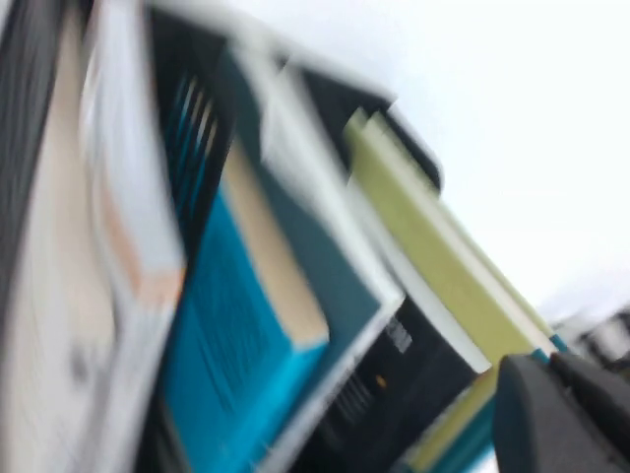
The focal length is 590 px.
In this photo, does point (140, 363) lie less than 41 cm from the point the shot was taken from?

yes

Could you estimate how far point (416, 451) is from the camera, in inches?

13.1 in

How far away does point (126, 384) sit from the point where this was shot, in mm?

188 mm

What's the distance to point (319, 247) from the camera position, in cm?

25.3 cm

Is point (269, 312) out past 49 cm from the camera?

no

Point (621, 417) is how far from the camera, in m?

0.086 m

